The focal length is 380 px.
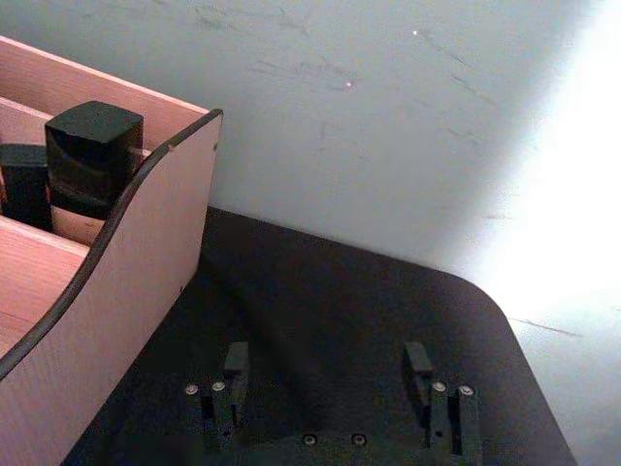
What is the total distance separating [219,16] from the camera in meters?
0.296

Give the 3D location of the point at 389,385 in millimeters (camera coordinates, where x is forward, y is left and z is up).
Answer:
(280, -60, -112)

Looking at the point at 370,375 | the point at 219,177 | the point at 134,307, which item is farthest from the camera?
the point at 219,177

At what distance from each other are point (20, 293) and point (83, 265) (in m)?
0.061

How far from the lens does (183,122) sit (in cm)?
23.8

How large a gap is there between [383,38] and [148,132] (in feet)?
0.626

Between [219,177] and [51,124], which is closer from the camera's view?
[51,124]

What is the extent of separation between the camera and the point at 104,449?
193mm

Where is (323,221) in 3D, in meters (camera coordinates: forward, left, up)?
(0.399, -0.016, 0.012)

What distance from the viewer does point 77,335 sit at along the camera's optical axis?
0.154m

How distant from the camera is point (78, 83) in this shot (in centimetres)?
23.8

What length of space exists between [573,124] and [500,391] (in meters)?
0.233

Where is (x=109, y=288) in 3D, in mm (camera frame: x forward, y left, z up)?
(169, 88, -25)

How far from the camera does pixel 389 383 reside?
0.923ft

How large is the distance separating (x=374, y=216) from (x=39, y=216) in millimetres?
287

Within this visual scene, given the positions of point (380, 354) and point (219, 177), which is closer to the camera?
point (380, 354)

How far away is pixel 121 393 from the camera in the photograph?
217 mm

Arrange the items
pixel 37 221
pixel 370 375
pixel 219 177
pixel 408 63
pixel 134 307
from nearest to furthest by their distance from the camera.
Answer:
pixel 37 221 → pixel 134 307 → pixel 370 375 → pixel 408 63 → pixel 219 177

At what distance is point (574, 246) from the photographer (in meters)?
0.394

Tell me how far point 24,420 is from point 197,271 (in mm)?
175

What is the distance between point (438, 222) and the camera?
389 mm

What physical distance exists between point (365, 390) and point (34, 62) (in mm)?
306

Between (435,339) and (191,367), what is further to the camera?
(435,339)
